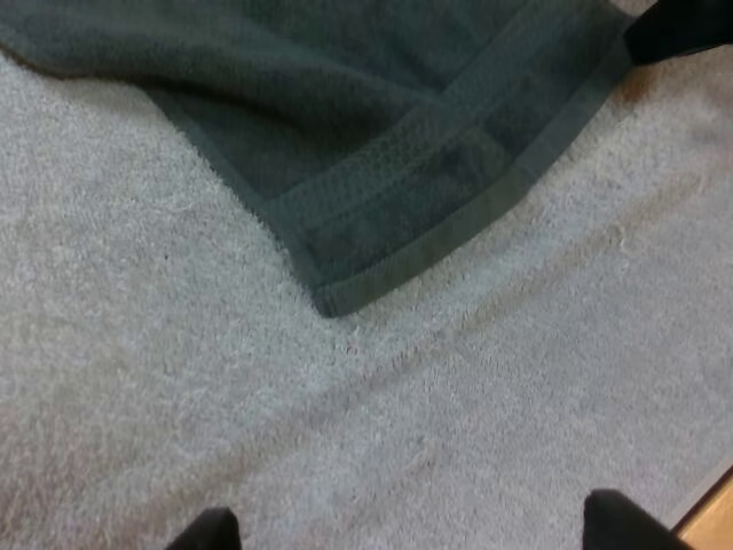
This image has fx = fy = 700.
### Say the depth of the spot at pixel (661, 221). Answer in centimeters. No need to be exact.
~42 cm.

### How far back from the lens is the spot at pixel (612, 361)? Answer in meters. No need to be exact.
~0.39 m.

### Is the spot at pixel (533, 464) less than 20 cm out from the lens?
No.

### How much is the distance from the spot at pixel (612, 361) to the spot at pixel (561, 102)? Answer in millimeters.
~154 mm.

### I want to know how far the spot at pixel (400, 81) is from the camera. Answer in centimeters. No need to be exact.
~38 cm.

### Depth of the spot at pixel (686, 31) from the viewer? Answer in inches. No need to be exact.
~16 in.

